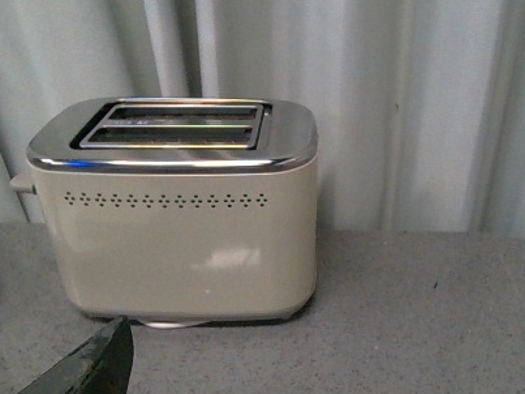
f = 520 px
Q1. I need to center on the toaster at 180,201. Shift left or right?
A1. Hmm, left.

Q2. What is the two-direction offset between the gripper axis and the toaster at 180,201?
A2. It's 10.2 centimeters left and 13.7 centimeters down in the gripper's frame.

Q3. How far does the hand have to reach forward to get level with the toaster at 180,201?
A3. Around 30.2 centimeters to go.

